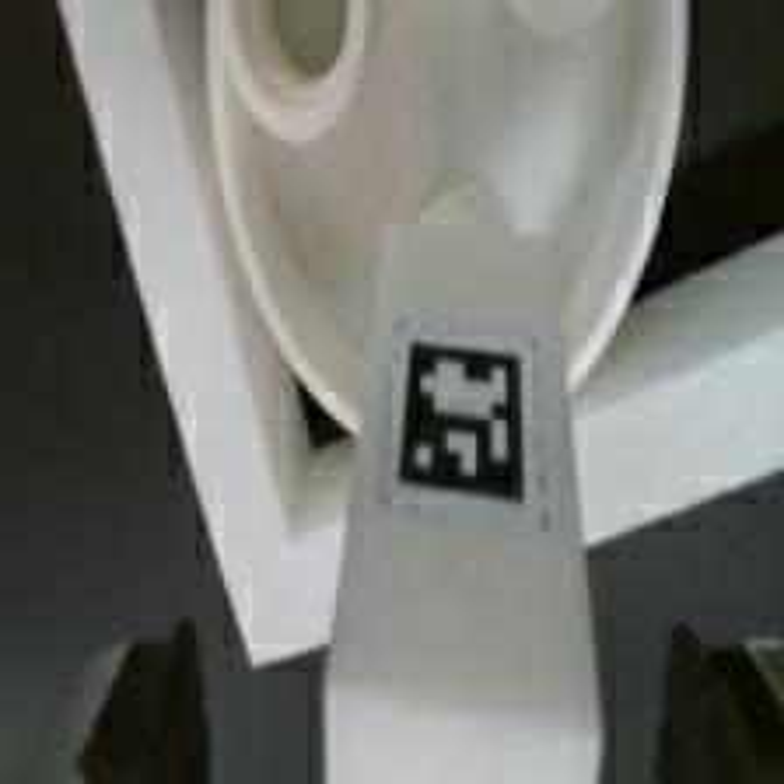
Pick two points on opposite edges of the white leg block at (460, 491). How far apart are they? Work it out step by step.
Real size: about 3.4 cm
Opposite edges: (355, 491), (575, 491)
Apparent size = 575 - 355 = 220 px
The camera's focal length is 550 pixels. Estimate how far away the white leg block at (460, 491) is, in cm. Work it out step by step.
Depth = focal length * real size / apparent size = 550 * 3.4 / 220 = 8.5 cm
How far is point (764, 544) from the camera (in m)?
0.173
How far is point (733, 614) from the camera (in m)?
0.179
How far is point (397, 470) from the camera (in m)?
0.089
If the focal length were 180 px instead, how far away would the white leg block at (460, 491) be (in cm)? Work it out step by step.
Depth = focal length * real size / apparent size = 180 * 3.4 / 220 = 2.8 cm
